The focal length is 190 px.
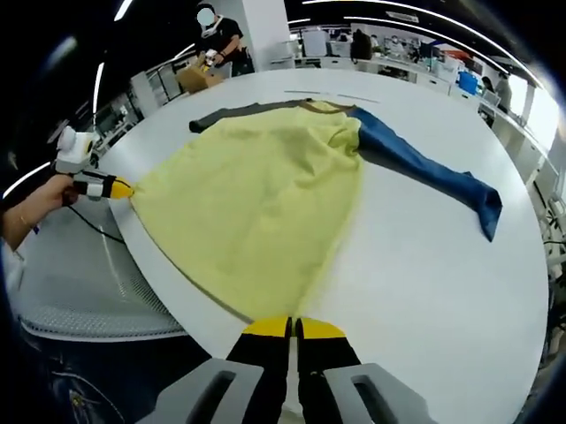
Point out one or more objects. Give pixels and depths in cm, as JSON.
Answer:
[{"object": "blue sleeve", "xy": [424, 163], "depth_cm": 19.9}]

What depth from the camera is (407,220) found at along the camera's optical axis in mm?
160

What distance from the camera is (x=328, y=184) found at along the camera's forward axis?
19.3cm

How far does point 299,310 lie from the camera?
0.128m

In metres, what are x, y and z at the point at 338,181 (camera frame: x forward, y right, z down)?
(0.196, 0.052, -0.052)

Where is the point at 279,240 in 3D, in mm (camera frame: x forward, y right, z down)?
(162, -10, 10)

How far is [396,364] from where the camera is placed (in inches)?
3.65

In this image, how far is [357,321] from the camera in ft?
0.384

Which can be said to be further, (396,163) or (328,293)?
(396,163)

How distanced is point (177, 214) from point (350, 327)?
8.84 inches

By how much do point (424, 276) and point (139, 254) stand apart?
32.4 cm

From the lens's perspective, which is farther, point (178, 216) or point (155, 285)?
point (178, 216)

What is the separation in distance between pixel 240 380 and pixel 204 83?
1508 mm

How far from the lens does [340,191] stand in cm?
18.9

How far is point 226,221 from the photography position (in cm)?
18.4

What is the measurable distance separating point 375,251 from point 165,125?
0.822 meters

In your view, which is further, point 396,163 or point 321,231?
point 396,163

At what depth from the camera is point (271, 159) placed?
22.4 cm
